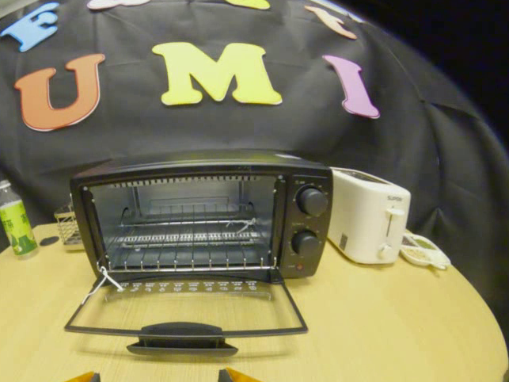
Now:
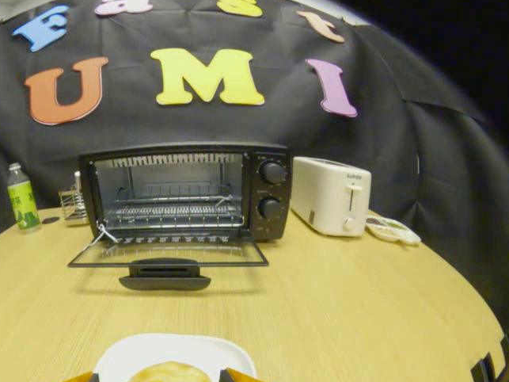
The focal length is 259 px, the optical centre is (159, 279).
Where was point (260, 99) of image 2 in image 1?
[277, 98]
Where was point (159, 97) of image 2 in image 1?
[164, 97]
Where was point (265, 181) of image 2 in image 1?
[302, 212]
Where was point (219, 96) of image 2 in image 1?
[232, 94]
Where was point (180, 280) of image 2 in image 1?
[200, 350]
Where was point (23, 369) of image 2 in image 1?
out of view
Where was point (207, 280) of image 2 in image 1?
[232, 350]
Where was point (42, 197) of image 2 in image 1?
[39, 212]
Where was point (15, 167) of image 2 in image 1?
[4, 185]
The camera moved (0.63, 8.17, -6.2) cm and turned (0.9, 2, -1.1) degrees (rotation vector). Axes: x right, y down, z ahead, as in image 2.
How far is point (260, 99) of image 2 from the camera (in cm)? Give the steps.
In image 1: (277, 98)
Lens distortion: too large to triangulate
Estimated depth: about 57.2 cm
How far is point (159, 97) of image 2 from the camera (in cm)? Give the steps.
In image 1: (164, 97)
Lens distortion: too large to triangulate
Estimated depth: about 61.1 cm
